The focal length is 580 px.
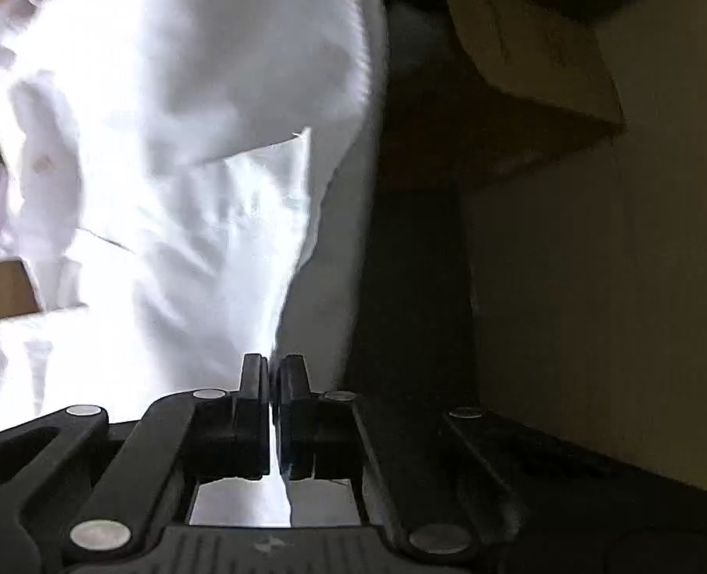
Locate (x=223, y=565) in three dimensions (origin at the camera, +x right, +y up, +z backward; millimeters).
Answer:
(-13, -30, -55)

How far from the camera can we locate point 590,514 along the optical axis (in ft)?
0.208

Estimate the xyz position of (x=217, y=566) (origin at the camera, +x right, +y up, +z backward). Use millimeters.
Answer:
(-14, -30, -55)

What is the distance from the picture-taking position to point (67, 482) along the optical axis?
0.068 meters

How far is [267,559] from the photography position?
57 millimetres

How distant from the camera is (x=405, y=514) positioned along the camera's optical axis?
0.064 meters

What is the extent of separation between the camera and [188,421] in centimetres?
8.5

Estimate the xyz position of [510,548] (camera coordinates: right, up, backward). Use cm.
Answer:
(1.8, -3.0, -5.9)

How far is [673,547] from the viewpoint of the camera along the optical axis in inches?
2.19

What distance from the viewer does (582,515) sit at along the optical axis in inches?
2.48

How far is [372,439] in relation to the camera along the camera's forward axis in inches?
3.22

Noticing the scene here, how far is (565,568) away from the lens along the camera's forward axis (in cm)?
5.5
